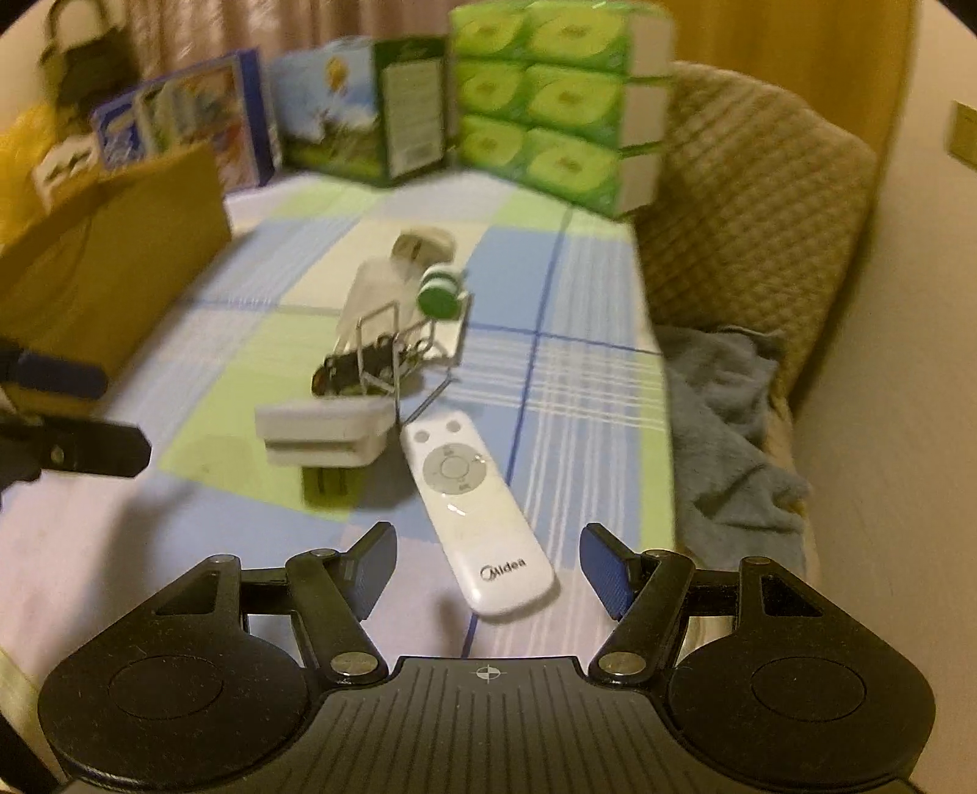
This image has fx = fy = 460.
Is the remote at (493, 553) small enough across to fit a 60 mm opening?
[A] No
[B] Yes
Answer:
[B] Yes
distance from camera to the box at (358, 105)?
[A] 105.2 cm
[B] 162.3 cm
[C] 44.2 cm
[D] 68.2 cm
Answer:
[C] 44.2 cm
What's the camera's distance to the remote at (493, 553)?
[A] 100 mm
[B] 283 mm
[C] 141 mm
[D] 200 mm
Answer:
[D] 200 mm
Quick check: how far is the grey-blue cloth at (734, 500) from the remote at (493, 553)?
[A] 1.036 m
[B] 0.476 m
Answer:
[B] 0.476 m
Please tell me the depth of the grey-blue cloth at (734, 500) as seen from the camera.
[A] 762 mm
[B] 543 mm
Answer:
[B] 543 mm
